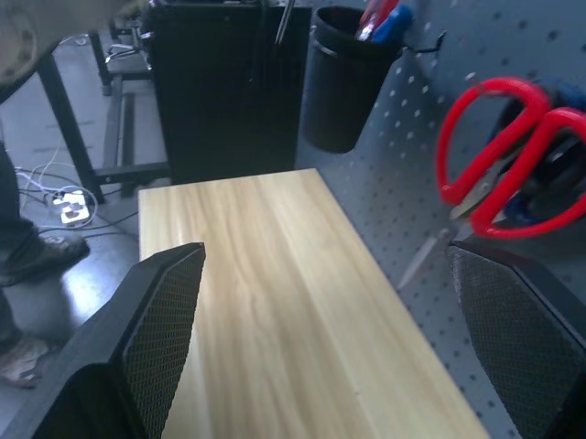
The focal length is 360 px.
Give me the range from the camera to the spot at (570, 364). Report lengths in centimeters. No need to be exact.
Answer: 6
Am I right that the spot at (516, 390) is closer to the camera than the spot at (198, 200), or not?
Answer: yes
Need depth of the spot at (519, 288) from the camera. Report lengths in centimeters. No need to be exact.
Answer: 7
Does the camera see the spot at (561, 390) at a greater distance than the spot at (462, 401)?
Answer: no
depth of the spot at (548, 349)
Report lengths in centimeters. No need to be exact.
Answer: 6
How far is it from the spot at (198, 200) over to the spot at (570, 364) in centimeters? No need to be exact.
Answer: 51
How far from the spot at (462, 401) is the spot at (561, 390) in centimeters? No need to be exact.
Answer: 33
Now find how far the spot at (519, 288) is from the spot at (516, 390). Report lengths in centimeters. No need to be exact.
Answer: 2
